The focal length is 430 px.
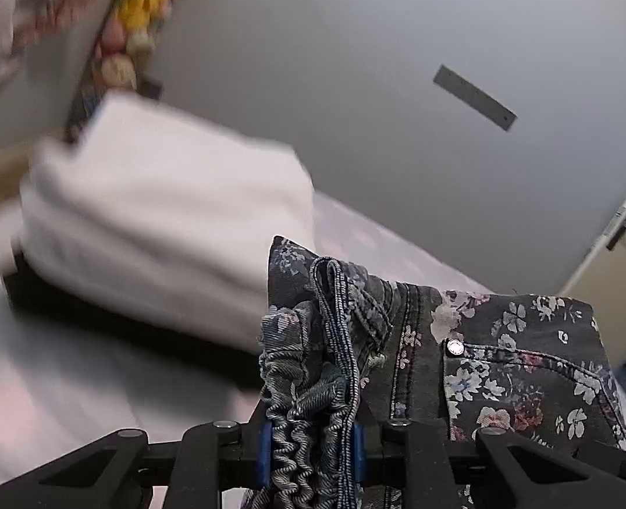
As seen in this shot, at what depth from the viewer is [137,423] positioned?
13.64 inches

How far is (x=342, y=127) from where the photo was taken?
186.2 centimetres

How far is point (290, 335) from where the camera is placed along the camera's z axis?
0.148 meters

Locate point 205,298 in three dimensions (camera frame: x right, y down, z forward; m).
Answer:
(-0.083, 0.033, 0.329)

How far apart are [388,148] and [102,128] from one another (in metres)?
1.620

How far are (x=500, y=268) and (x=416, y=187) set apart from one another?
1.934ft

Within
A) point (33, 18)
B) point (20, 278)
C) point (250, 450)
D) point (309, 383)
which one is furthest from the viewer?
point (33, 18)

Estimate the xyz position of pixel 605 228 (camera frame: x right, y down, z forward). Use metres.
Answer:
(1.449, -0.171, 1.813)

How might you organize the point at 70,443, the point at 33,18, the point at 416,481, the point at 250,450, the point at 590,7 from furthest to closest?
the point at 590,7, the point at 33,18, the point at 70,443, the point at 250,450, the point at 416,481

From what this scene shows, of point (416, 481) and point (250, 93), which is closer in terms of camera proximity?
point (416, 481)

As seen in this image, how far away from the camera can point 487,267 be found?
6.659ft

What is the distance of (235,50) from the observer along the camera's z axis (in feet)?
5.754

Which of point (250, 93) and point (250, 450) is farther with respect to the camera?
point (250, 93)

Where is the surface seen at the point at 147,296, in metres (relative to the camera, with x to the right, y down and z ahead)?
(-0.136, 0.032, 0.340)

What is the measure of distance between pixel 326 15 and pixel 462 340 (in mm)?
1848

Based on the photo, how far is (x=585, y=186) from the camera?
5.937 feet

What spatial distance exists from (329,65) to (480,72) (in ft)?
2.187

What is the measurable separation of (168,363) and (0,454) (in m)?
0.203

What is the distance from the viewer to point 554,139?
177.1 cm

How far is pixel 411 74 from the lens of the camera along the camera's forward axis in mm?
1756

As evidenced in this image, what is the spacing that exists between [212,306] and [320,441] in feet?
0.757

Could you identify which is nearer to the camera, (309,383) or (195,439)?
(195,439)

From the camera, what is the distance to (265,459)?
0.301 feet
